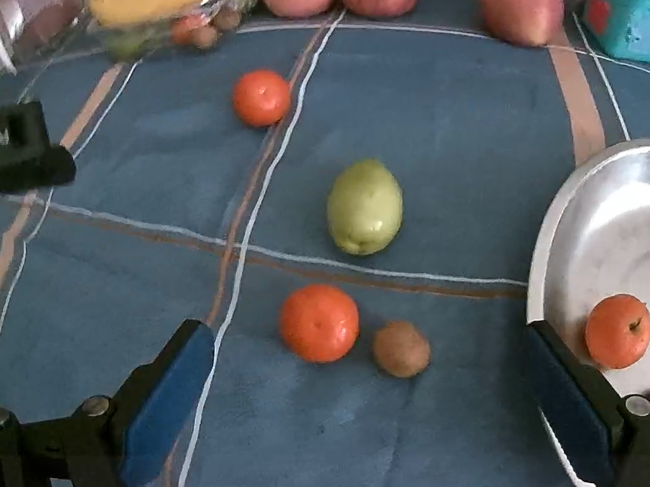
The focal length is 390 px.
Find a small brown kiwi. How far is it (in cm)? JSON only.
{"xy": [402, 348], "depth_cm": 15.7}
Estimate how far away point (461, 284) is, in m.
0.189
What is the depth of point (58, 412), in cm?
15.8
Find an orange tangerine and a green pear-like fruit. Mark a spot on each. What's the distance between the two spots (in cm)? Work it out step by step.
Orange tangerine: pixel (319, 323), depth ≈ 15.9 cm
Green pear-like fruit: pixel (364, 206), depth ≈ 18.3 cm
Difference in the image plane ≈ 5.3 cm
Depth difference = 18.3 - 15.9 = 2.4 cm
Distance = sqrt(difference in the image plane^2 + depth difference^2) = sqrt(5.3^2 + 2.4^2) = 5.8 cm
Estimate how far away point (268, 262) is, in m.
0.204
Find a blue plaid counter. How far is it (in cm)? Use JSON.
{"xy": [429, 479], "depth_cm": 14.2}
